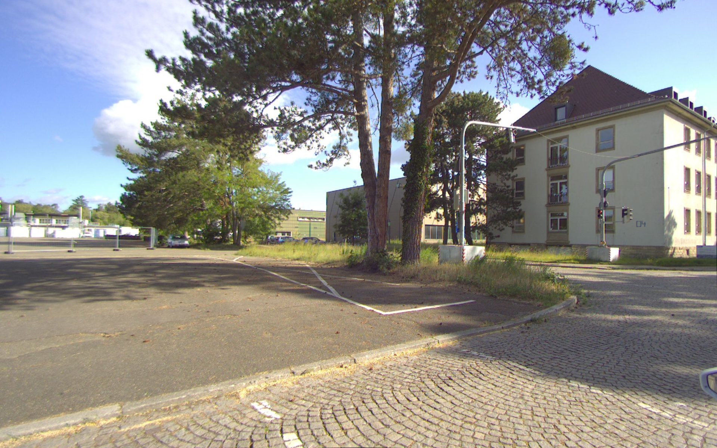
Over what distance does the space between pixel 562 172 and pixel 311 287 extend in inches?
1490

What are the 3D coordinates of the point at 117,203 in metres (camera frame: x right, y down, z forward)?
(-28.59, -2.65, 43.13)

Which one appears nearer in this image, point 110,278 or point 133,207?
point 110,278

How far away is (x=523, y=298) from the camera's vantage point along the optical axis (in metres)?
8.13

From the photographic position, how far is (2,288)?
7684mm

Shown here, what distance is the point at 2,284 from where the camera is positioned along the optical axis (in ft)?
26.6

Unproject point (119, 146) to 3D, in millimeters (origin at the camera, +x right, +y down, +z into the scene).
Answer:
(-26902, -8536, 40868)

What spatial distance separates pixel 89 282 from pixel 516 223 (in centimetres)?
3977

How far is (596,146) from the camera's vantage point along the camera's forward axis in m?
33.4

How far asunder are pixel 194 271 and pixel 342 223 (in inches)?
1298

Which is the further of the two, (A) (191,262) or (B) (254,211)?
(B) (254,211)

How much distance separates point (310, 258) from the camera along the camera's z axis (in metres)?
17.3

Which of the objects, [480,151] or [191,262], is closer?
[191,262]

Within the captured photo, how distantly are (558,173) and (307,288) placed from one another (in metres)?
37.9

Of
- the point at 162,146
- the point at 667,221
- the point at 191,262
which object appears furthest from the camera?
the point at 162,146

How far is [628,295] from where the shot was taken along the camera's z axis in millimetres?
9703

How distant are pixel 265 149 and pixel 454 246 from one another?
34.3m

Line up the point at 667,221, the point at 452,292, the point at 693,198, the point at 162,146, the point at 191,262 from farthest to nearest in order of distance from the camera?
the point at 162,146
the point at 693,198
the point at 667,221
the point at 191,262
the point at 452,292

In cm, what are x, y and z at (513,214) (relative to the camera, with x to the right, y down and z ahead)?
(1443, -111, 3480)

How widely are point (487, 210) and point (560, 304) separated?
36562mm

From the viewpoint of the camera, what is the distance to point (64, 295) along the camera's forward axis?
7280 millimetres

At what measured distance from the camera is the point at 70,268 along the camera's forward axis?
10.7m

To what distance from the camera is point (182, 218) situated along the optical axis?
5121 centimetres
